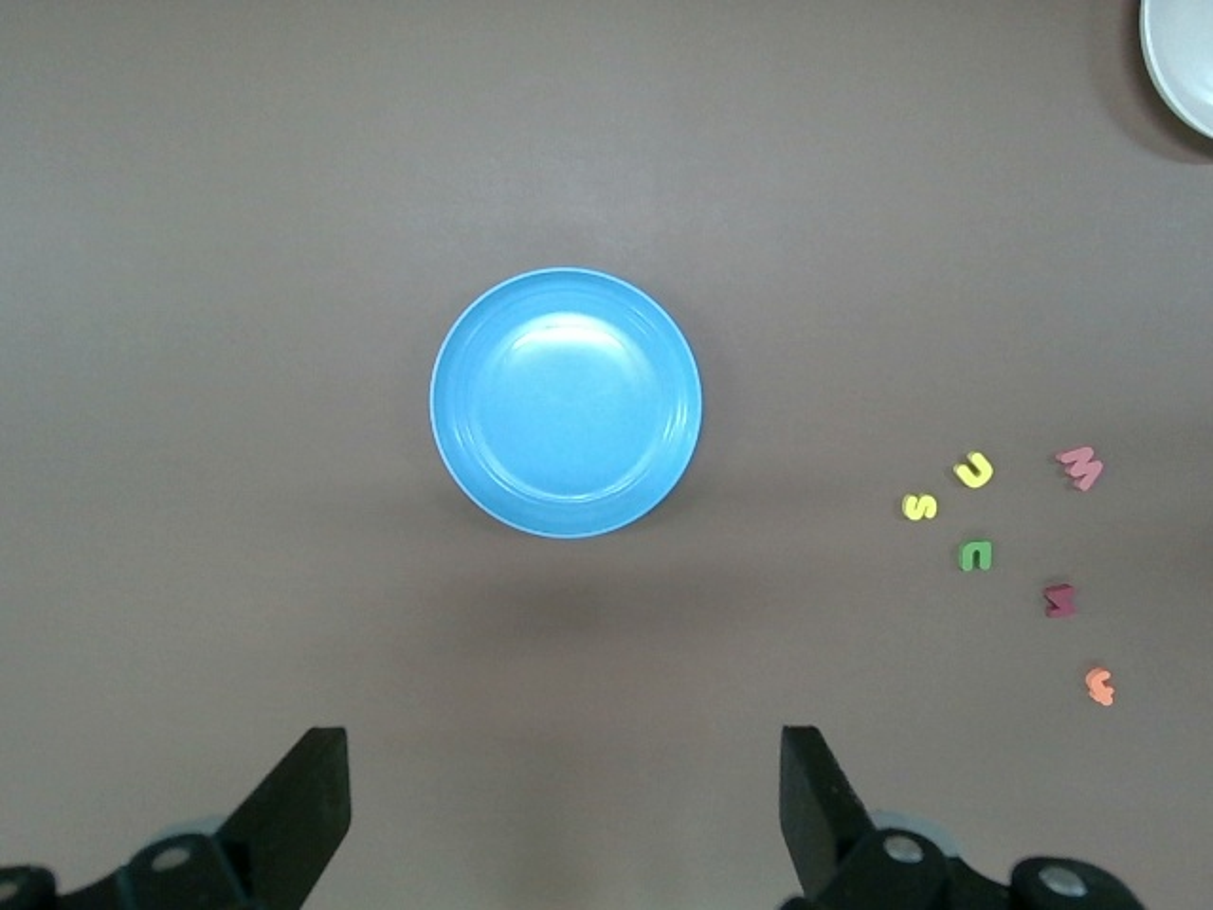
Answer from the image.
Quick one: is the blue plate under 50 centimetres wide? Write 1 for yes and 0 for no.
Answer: 1
